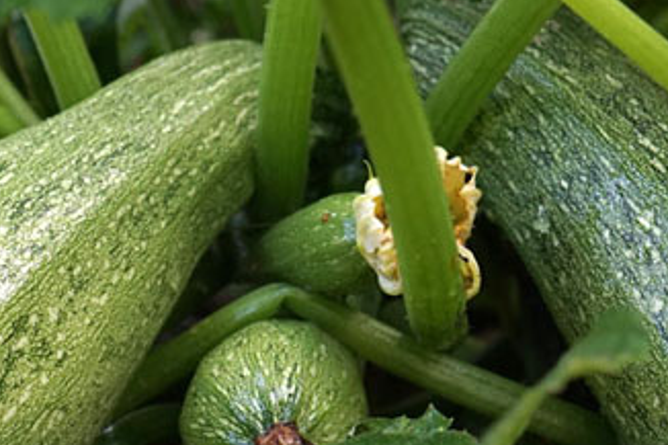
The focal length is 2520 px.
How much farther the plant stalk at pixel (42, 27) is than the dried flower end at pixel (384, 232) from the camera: 10.8 centimeters.
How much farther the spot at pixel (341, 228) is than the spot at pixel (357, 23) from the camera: 15.6 centimeters.
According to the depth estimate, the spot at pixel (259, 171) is 79.6 centimeters from the camera.
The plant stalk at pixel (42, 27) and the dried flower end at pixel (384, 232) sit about 17.3 centimeters from each other.
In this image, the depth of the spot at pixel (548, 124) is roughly 76.8 centimeters.
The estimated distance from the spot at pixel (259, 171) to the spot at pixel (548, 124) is 9.5 centimeters.
